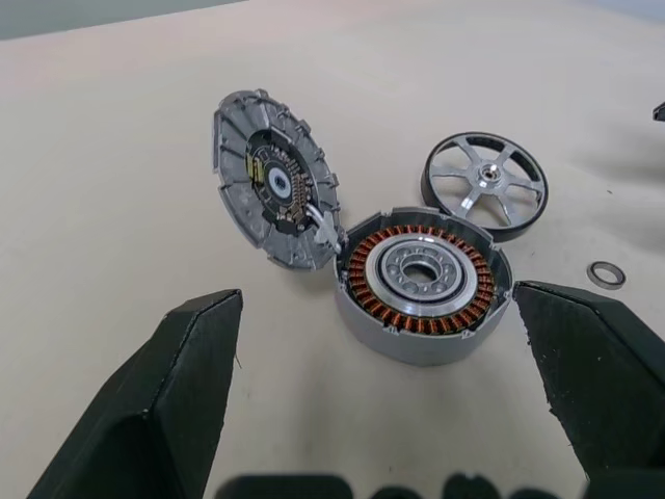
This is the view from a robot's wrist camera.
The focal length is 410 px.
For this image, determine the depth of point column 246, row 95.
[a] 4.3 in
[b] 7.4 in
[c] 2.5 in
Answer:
b
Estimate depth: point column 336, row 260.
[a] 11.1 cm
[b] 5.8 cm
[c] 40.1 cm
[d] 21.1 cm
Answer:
d
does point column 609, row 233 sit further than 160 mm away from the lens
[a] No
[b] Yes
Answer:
b
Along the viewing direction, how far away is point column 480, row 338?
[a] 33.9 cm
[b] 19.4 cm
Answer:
b
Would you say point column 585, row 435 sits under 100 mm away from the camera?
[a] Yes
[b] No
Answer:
a
